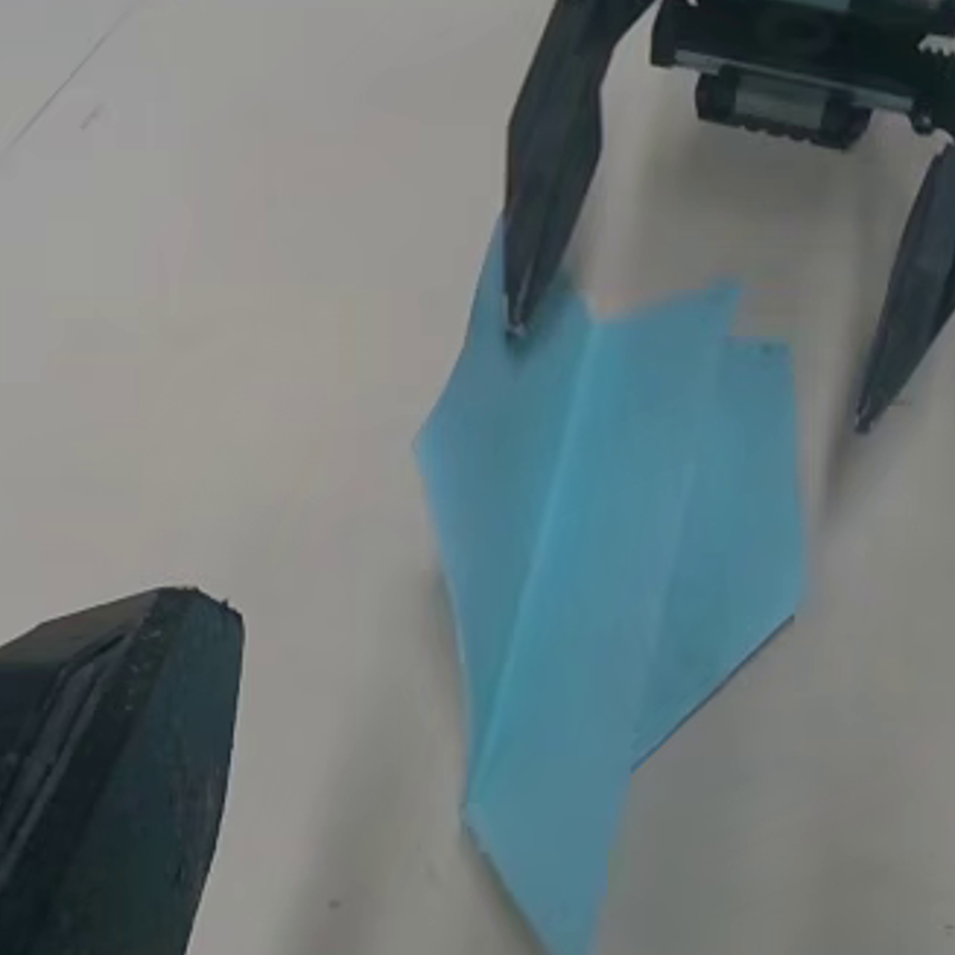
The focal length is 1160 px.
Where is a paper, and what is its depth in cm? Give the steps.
Pixel: (608, 462)
Opposite edges: (458, 615), (799, 593)
Apparent size = √((799 - 458)² + (615 - 593)²) = 342 px
True size ≈ 6.3 cm
Depth = focal length × true size / apparent size = 1160 × 6.3 / 342 = 21.4 cm
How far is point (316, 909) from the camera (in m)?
0.193
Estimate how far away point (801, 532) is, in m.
0.218
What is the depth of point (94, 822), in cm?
6.5
